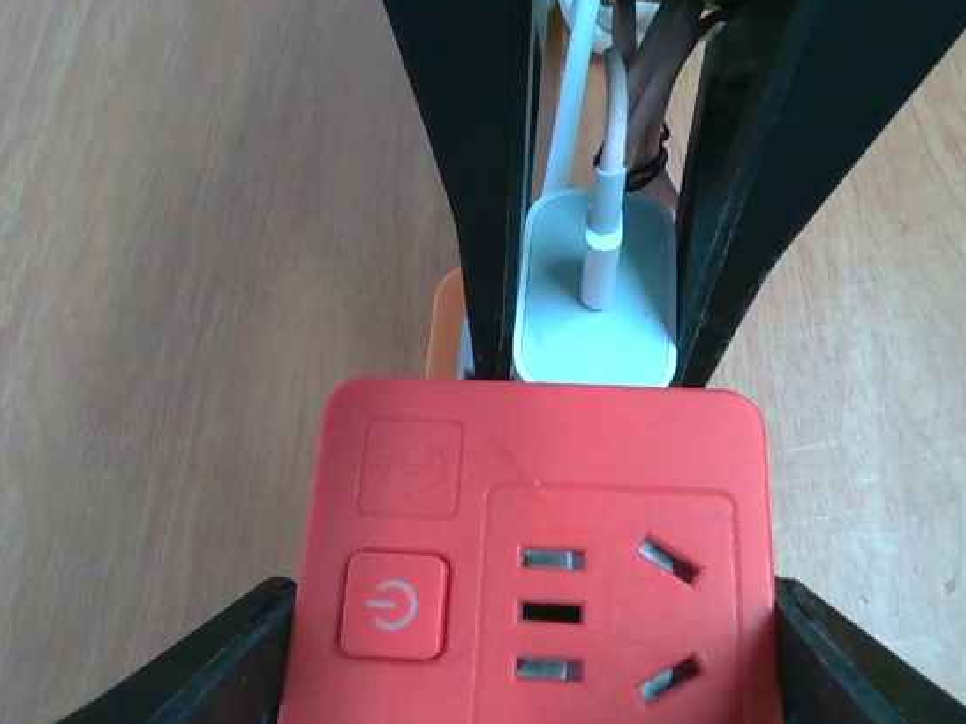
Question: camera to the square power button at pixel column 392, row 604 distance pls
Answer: 8.0 cm

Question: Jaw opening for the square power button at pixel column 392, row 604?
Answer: 1.2 cm

